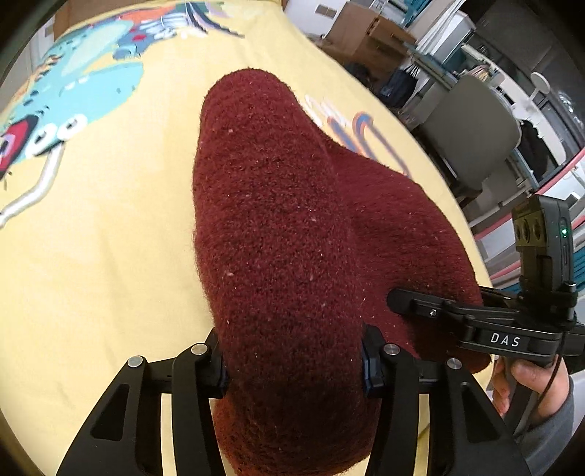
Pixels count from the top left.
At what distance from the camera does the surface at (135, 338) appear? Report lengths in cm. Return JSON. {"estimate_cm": 15.2}
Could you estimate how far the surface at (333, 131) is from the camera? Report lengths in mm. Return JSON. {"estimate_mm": 370}
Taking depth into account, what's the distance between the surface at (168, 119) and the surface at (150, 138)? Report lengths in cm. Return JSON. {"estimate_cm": 4.8}
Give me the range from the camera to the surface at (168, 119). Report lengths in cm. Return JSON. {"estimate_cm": 25.6}
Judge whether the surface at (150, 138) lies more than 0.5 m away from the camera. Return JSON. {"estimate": false}
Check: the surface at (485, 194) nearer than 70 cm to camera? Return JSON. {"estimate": false}
